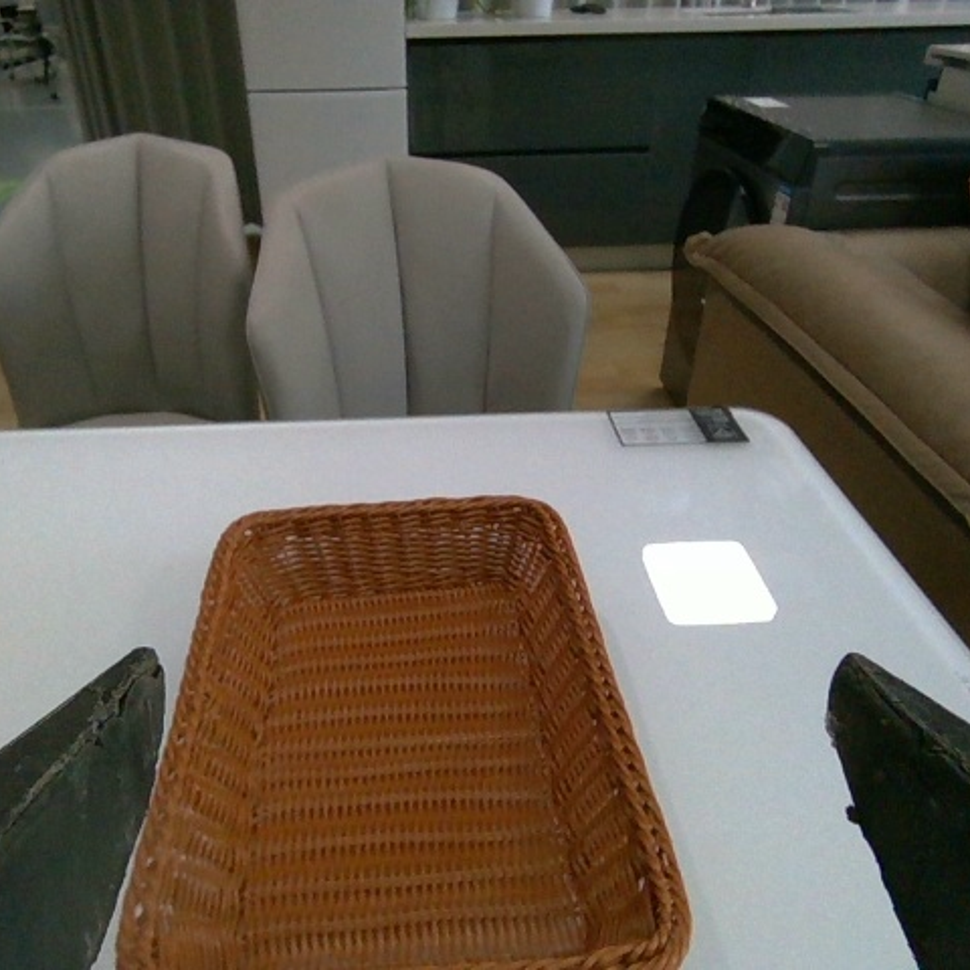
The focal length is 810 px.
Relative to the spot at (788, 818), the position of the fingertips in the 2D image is higher.
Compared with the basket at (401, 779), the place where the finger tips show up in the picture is higher.
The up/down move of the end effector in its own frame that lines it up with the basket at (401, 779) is 0.304 m down.
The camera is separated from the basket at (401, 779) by 0.463 m.
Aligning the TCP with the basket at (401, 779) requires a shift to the left.
